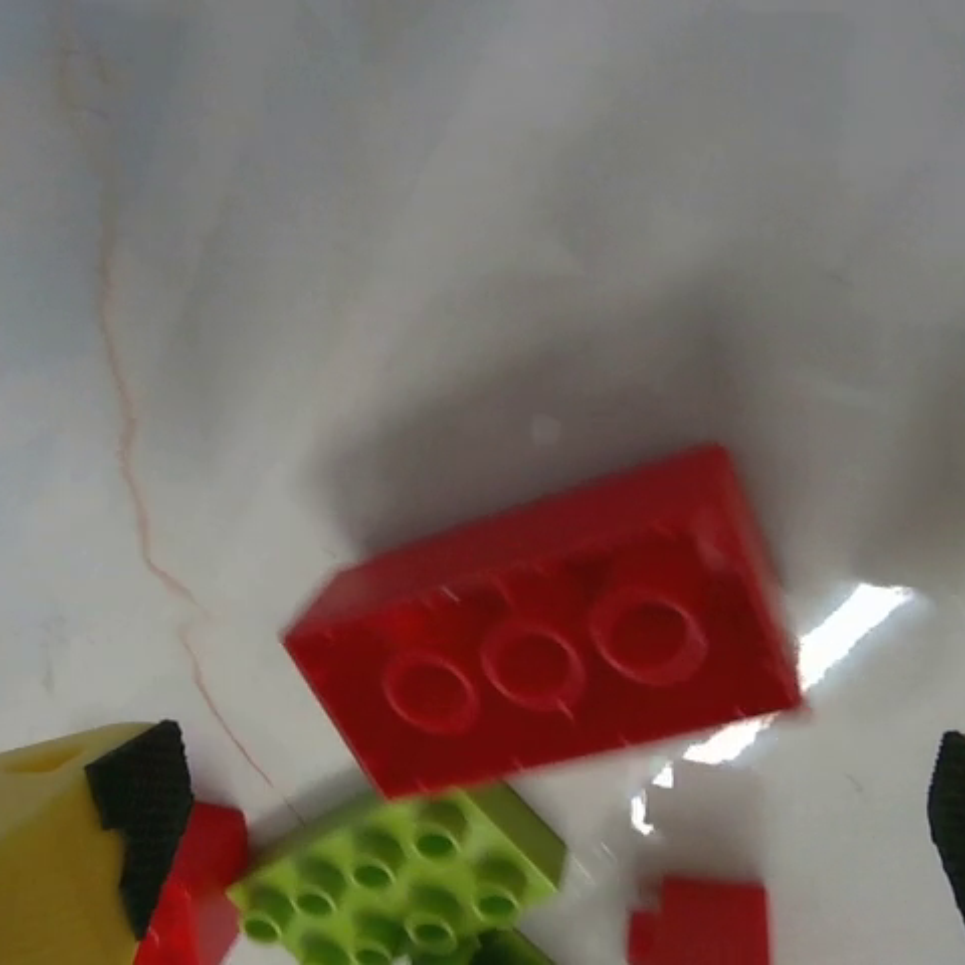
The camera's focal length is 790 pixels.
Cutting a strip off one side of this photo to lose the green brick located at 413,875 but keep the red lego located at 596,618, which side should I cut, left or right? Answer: left
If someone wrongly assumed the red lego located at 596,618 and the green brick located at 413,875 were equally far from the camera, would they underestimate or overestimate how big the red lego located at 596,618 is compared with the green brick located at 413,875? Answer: overestimate
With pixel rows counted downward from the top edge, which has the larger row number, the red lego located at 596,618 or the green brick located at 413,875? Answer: the green brick
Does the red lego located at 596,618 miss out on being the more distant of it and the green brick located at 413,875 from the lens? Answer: yes
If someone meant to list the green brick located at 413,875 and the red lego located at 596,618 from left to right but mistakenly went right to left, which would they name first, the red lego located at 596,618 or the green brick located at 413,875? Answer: the red lego
